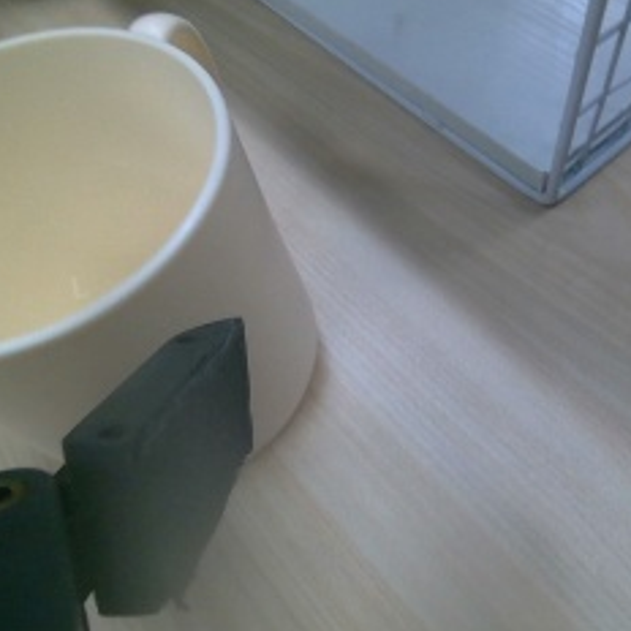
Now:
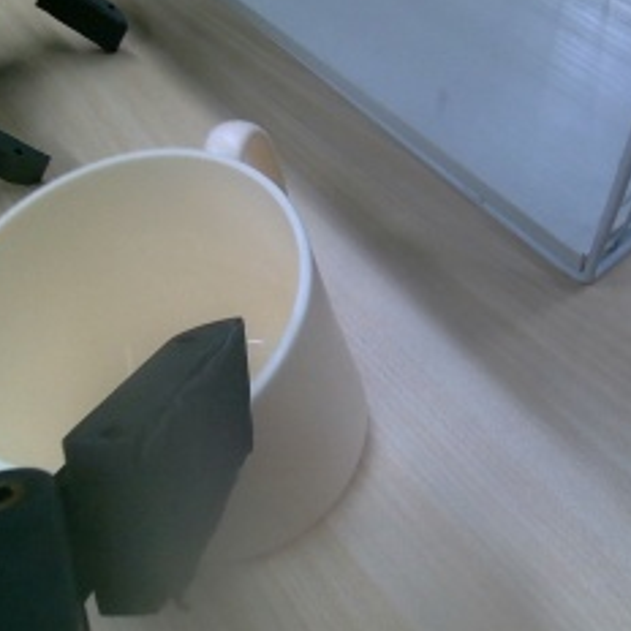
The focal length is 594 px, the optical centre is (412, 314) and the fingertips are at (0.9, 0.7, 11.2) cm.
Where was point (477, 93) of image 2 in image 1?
[436, 17]
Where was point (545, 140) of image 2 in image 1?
[505, 62]
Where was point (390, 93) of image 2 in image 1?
[344, 19]
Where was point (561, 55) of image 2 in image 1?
out of view
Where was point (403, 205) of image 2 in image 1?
[359, 133]
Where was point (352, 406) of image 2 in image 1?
[300, 334]
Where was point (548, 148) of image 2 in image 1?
[508, 70]
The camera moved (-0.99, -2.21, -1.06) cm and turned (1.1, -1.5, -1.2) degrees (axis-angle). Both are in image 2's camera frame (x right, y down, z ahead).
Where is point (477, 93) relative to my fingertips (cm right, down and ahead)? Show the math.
Same point in image 1: (436, 17)
Lens distortion: small
Without the rotation = (436, 17) rotated by (-1.1, 1.5, 1.2) degrees = (457, 31)
Shift in y = 31 - 93 = -62 px
Pixels from centre = 31 - 314 = -283 px
Depth = (focal length * move down - pixels from centre * move ahead) / shift = (594 * (-2.21) - (-283) * (-1.06)) / (-62) = (-1312.74 - 299.98) / (-62) = -1612.72 / (-62) = 26.0 cm
Right of the camera = (x - centre x) * depth / focal length = (477 - 412) * 26.0 / 594 = 2.8 cm
Down from the camera = (y - centre y) * depth / focal length = (93 - 314) * 26.0 / 594 = -9.7 cm
Offset = (right, down, depth) - fingertips = (2.8, -9.7, 26.0) - (0.9, 0.7, 11.2) = (1.9, -10.4, 14.8) cm
Between the fingers? no
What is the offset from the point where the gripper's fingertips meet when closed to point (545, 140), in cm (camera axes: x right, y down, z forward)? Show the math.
Same point in image 1: (505, 62)
Lens distortion: small
Without the rotation = (505, 62) rotated by (-1.1, 1.5, 1.2) degrees = (525, 76)
Shift in y = 76 - 140 = -64 px
Pixels from centre = 76 - 314 = -238 px
Depth = (focal length * move down - pixels from centre * move ahead) / shift = (594 * (-2.21) - (-238) * (-1.06)) / (-64) = (-1312.74 - 252.28) / (-64) = -1565.02 / (-64) = 24.5 cm
Right of the camera = (x - centre x) * depth / focal length = (545 - 412) * 24.5 / 594 = 5.5 cm
Down from the camera = (y - centre y) * depth / focal length = (140 - 314) * 24.5 / 594 = -7.2 cm
Offset = (right, down, depth) - fingertips = (5.5, -7.2, 24.5) - (0.9, 0.7, 11.2) = (4.6, -7.9, 13.3) cm
Between the fingers? no
